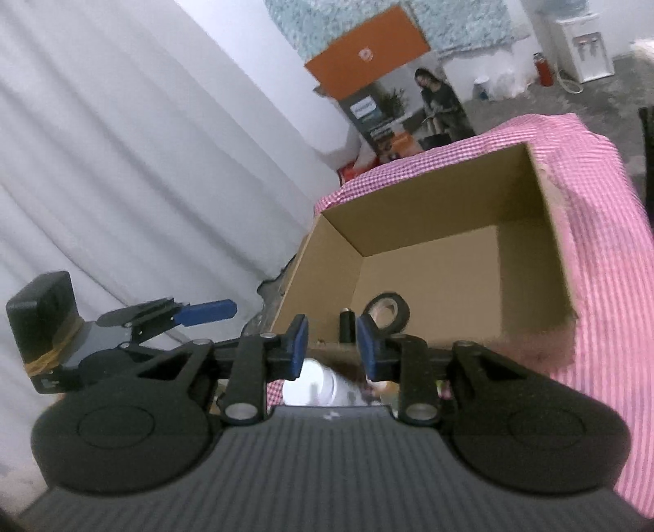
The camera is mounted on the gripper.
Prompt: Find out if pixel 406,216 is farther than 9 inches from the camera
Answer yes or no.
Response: yes

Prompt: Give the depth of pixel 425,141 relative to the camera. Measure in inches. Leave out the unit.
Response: 46.6

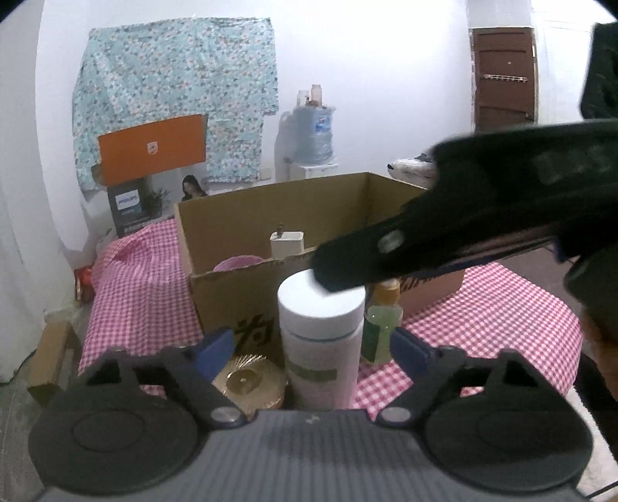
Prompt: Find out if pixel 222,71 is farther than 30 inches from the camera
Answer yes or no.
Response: yes

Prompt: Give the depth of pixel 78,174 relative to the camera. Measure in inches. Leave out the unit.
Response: 50.6

